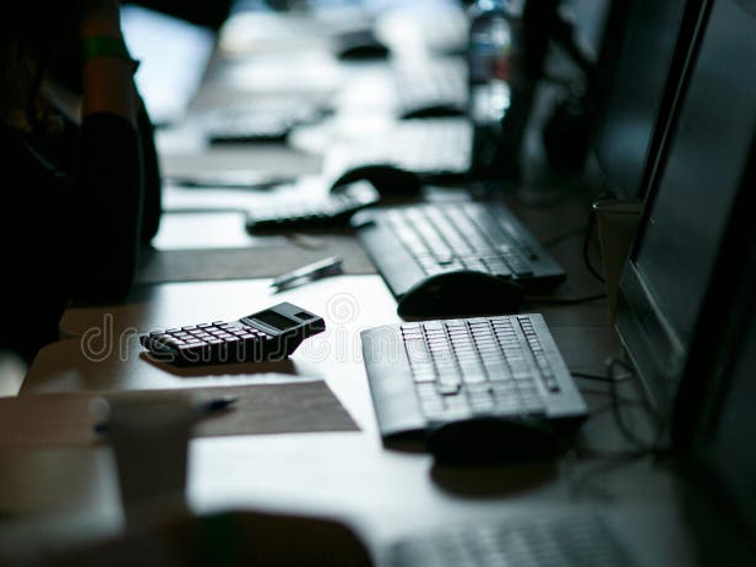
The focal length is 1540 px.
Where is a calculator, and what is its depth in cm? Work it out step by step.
Location: (235, 337)
Endpoints: (147, 349), (324, 325)
Size in pixels = √((324 − 147)² + (349 − 325)²) = 179 px
Physical size ≈ 15.4 cm
Distance from the camera = focal length × physical size / size in pixels = 1540 × 15.4 / 179 = 132.5 cm
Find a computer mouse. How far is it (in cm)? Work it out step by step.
Location: (494, 441)
Endpoints: (427, 442), (566, 440)
Size in pixels = √((566 − 427)² + (442 − 440)²) = 139 px
Physical size ≈ 10.3 cm
Distance from the camera = focal length × physical size / size in pixels = 1540 × 10.3 / 139 = 114.1 cm
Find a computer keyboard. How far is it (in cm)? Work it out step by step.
Location: (469, 375)
Endpoints: (366, 372), (572, 380)
Size in pixels = √((572 − 366)² + (380 − 372)²) = 206 px
Physical size ≈ 16.5 cm
Distance from the camera = focal length × physical size / size in pixels = 1540 × 16.5 / 206 = 123.3 cm
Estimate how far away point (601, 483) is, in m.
1.11
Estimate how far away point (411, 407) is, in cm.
119.6
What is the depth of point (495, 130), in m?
1.82
